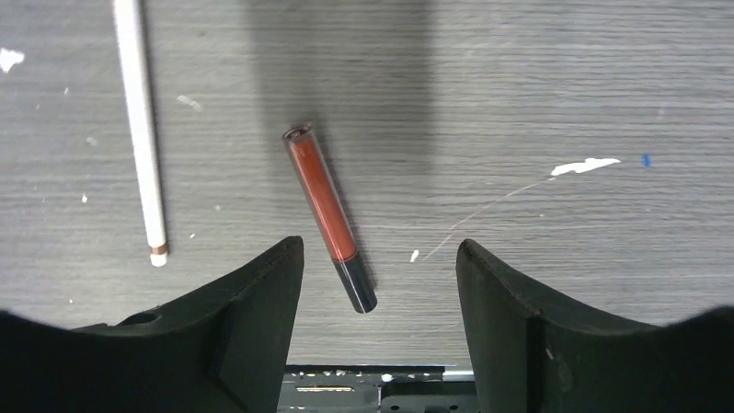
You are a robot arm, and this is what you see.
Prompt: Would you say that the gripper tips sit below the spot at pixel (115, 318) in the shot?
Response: No.

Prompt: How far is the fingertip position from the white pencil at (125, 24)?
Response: The white pencil at (125, 24) is 0.120 meters away.

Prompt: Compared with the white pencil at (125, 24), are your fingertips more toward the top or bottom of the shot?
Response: The fingertips are closer to the bottom edge than the white pencil at (125, 24).

